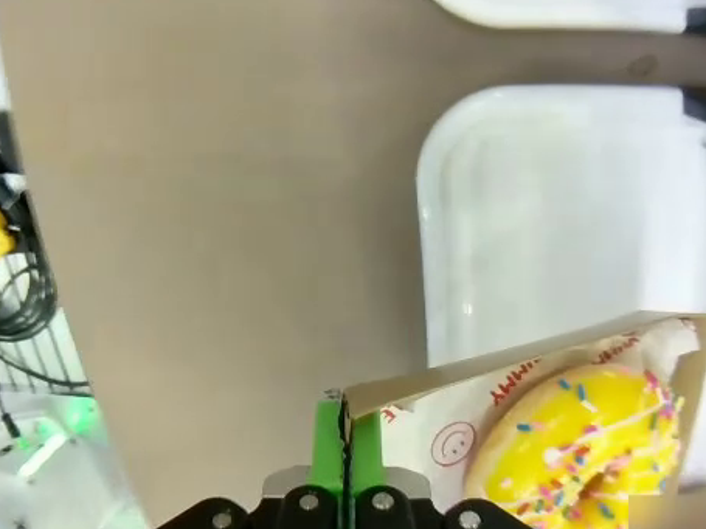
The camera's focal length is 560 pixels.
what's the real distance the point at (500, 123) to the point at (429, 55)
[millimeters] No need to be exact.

Measured point to point, the point at (500, 123) and the point at (429, 55) are 49 millimetres apart.

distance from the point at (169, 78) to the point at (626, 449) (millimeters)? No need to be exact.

The segment joining the point at (169, 78) and the point at (626, 449) has a length of 273 millimetres.

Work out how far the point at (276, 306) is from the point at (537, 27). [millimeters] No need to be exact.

Taking depth into account, the point at (276, 306) and the point at (537, 27) are 206 millimetres apart.

